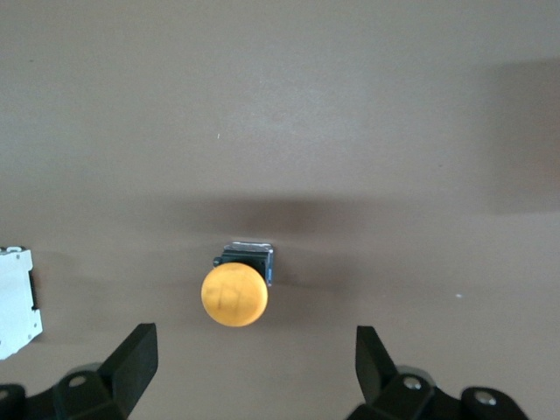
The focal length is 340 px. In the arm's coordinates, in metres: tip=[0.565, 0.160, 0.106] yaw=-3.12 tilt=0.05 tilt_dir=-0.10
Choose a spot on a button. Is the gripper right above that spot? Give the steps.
Button: pixel (234, 295)
Where the gripper would land: (266, 305)
Gap right in the picture ≈ -0.018 m
Gap up in the picture ≈ 0.006 m
Picture right, in the arm's axes = (cos(yaw), sin(yaw)) = (cos(-3.12), sin(-3.12)) = (-1.000, -0.022)
Picture up, in the arm's axes = (-sin(yaw), cos(yaw)) = (0.022, -1.000)
Move = gap right · picture right + gap up · picture up = -0.018 · (-1.000, -0.022) + 0.006 · (0.022, -1.000) = (0.018, -0.006) m
New position = tip + move = (0.565, 0.160) + (0.018, -0.006) = (0.583, 0.154) m
Distance to move = √(0.018² + (-0.006)²) = 0.019 m
Lined up (within 0.02 m)? 0.019 < 0.02, so yes
